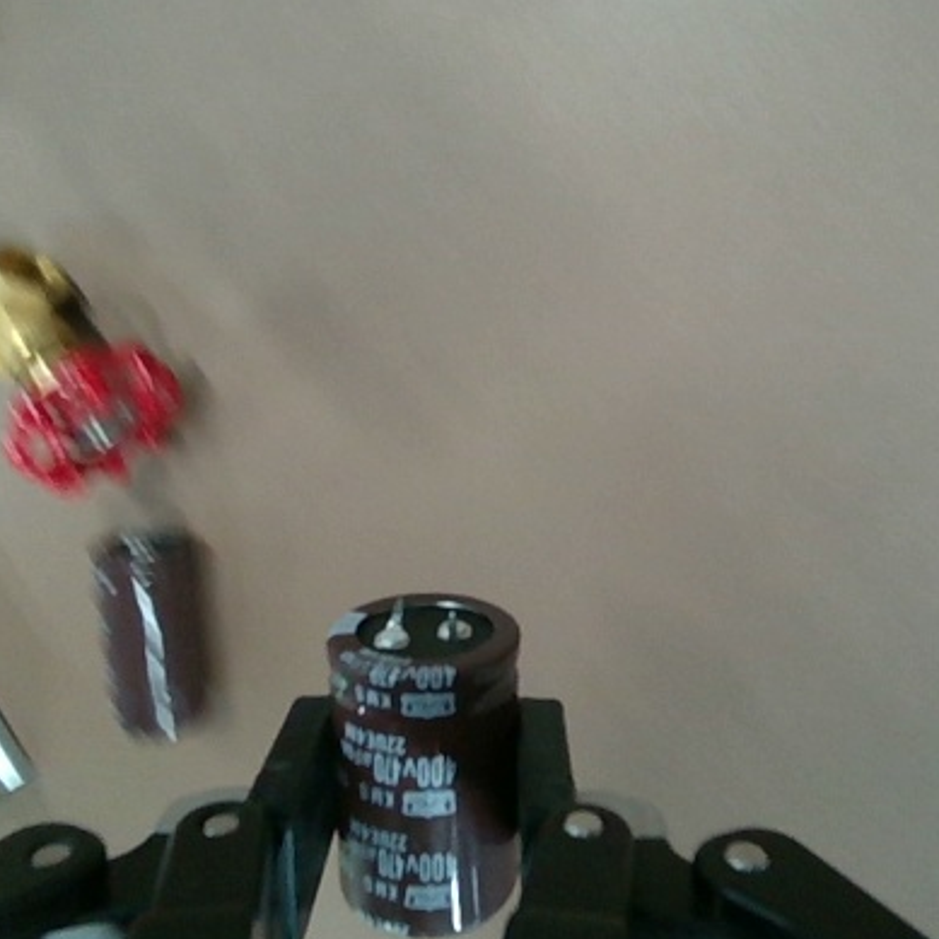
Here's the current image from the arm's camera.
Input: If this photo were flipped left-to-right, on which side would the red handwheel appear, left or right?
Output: Right.
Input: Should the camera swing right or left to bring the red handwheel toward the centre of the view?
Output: Left.
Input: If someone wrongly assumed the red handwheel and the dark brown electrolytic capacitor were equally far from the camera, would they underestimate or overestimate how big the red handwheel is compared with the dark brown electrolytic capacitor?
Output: Underestimate.
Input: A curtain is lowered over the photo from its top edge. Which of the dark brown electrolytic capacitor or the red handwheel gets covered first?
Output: The red handwheel.
